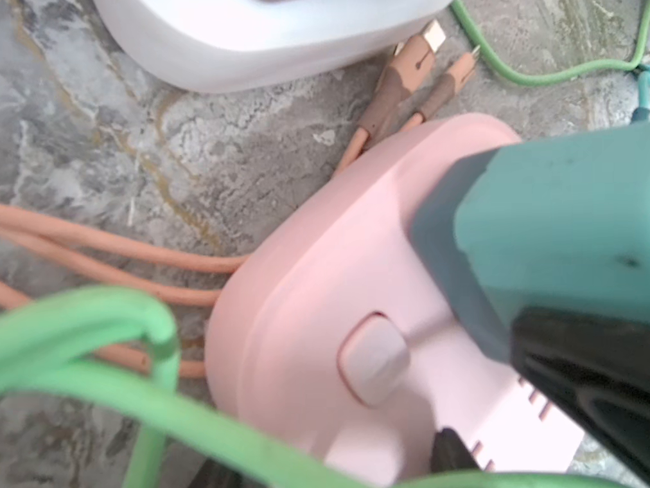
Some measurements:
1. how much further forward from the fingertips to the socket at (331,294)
~0.007 metres
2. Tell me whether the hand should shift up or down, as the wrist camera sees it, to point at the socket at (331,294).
Up
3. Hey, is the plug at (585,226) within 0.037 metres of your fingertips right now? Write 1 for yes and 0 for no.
0
